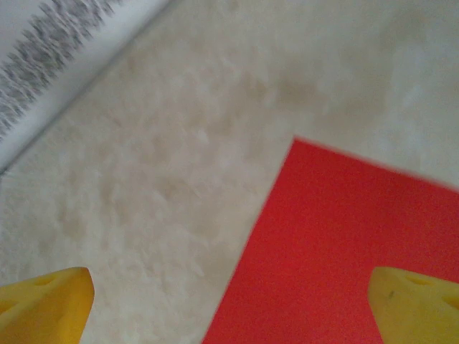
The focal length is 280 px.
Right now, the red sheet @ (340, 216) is 4.9 in from the gripper tips.
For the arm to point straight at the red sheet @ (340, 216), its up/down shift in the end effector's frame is 1.4 in down.
